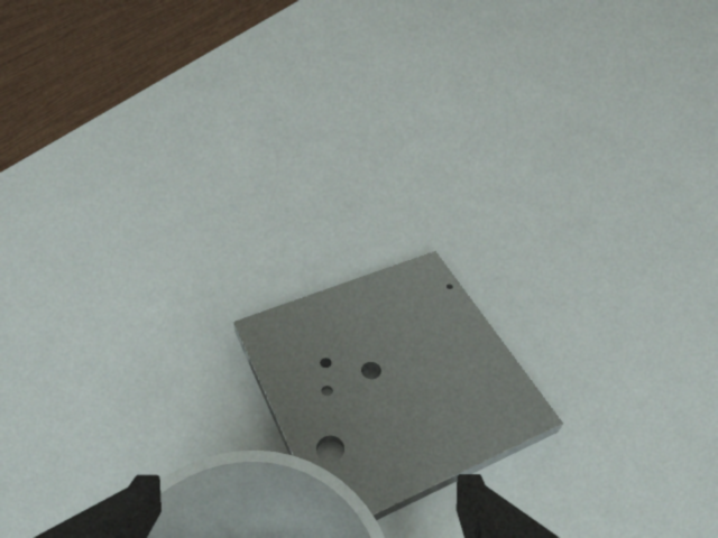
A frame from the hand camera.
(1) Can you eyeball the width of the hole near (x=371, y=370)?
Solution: Approximately 0.012 m
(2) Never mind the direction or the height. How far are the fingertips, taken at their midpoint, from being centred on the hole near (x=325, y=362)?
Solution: Approximately 0.151 m
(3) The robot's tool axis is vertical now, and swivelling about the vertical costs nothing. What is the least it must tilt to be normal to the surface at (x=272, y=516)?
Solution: Approximately 89 deg
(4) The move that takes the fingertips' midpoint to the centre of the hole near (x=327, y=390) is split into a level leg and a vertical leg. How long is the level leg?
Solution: Approximately 0.133 m
